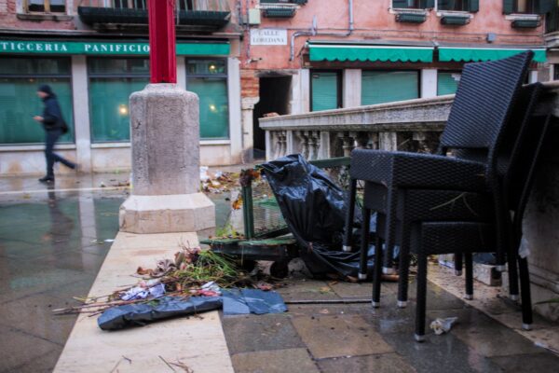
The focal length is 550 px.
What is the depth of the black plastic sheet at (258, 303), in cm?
334.4
